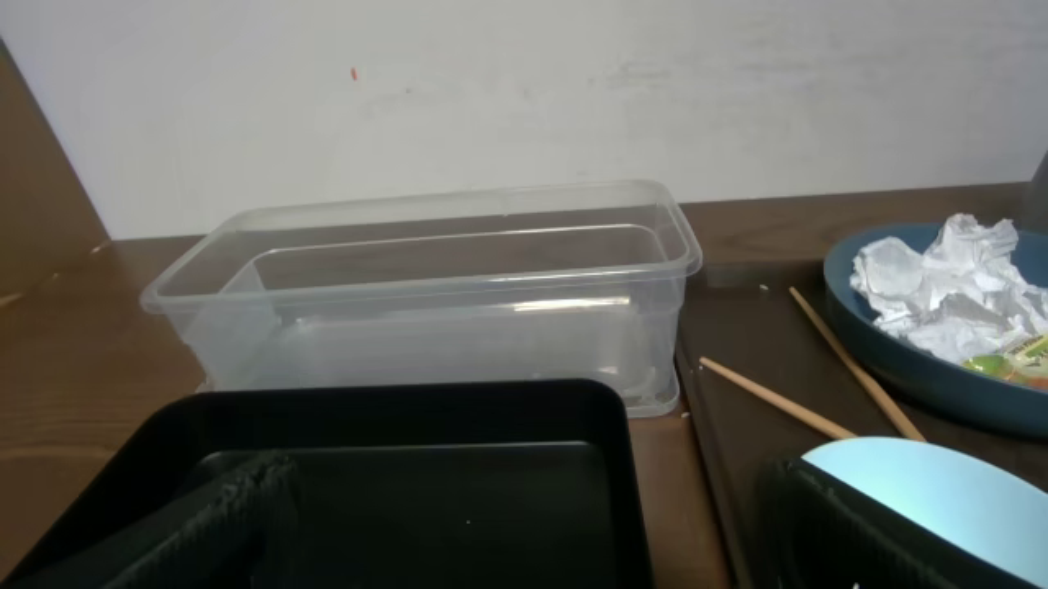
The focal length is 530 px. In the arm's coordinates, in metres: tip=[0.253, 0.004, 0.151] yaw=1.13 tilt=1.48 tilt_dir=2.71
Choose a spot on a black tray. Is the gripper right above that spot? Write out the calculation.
Black tray: pixel (470, 481)
Going straight down, the gripper lands: below the picture
Error right in the picture ≈ -0.042 m
Error up in the picture ≈ 0.134 m
Picture right, in the arm's axes = (cos(yaw), sin(yaw)) = (cos(1.13), sin(1.13)) = (0.427, 0.904)
Picture up, in the arm's axes = (-sin(yaw), cos(yaw)) = (-0.904, 0.427)
Move = error right * picture right + error up * picture up = -0.042 * (0.427, 0.904) + 0.134 * (-0.904, 0.427) = (-0.139, 0.019) m
Goal = tip + move = (0.253, 0.004) + (-0.139, 0.019) = (0.114, 0.023) m
Distance to move = sqrt((-0.139)^2 + 0.019^2) = 0.140 m
Lined up (within 0.02 m)? 0.140 >= 0.02, so no
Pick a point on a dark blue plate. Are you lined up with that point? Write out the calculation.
Dark blue plate: pixel (1002, 406)
Going straight down, the gripper lands: below the picture
Error right in the picture ≈ 0.240 m
Error up in the picture ≈ 0.142 m
Picture right, in the arm's axes = (cos(yaw), sin(yaw)) = (cos(1.13), sin(1.13)) = (0.427, 0.904)
Picture up, in the arm's axes = (-sin(yaw), cos(yaw)) = (-0.904, 0.427)
Move = error right * picture right + error up * picture up = 0.240 * (0.427, 0.904) + 0.142 * (-0.904, 0.427) = (-0.026, 0.278) m
Goal = tip + move = (0.253, 0.004) + (-0.026, 0.278) = (0.227, 0.282) m
Distance to move = sqrt((-0.026)^2 + 0.278^2) = 0.279 m
Lined up (within 0.02 m)? 0.279 >= 0.02, so no
